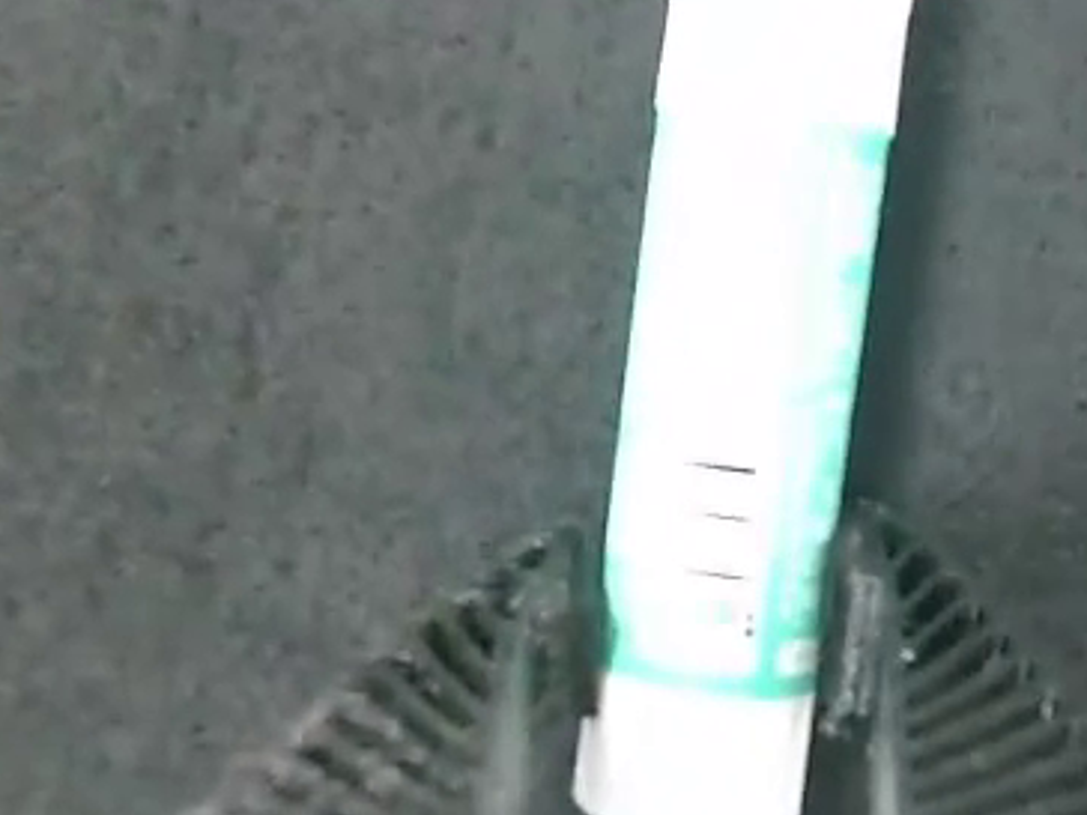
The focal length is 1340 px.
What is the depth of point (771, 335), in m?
0.125
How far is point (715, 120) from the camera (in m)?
0.136
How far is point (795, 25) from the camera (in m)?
0.134
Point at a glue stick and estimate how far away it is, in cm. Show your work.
Position in the image: (760, 264)
Opposite edges: (630, 325), (858, 355)
Size in the image = sqrt((858 - 630)**2 + (355 - 325)**2) = 230 px
Real size ~ 2.3 cm
Depth = focal length * real size / size in the image = 1340 * 2.3 / 230 = 13.4 cm
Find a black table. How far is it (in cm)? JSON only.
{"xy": [138, 141], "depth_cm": 16.6}
